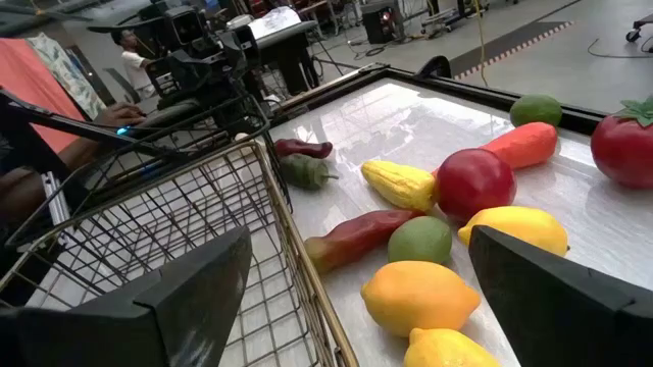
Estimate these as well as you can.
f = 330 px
- To reach the red tomato at (622, 141) starting at the apple at (476, 184), which would be the wrong way to move in the image, left or right?
- left
- From the viewpoint of someone facing the lens, which side is the red tomato at (622, 141) on when compared to the apple at (476, 184), left or right?
- left
- Once the image is turned upside down by a half-turn rotation, is the yellow corn cob at (402, 182) on the right or left of the yellow lemon at (526, 223)?
- right
- The yellow lemon at (526, 223) never gets reached by a sideways scan starting at the image centre if the scan goes which way, right or left?
- left
